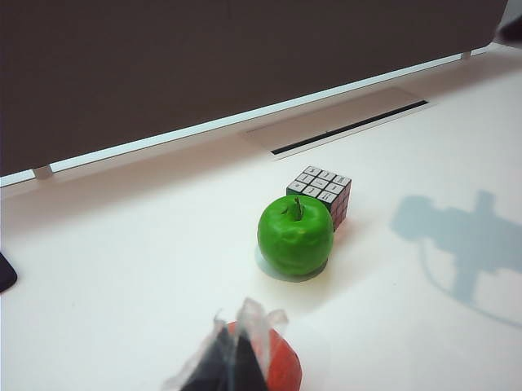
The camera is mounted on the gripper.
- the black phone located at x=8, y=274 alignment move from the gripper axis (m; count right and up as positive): (-0.26, -0.18)
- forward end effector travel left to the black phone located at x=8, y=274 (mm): 230
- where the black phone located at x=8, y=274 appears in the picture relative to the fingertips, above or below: above
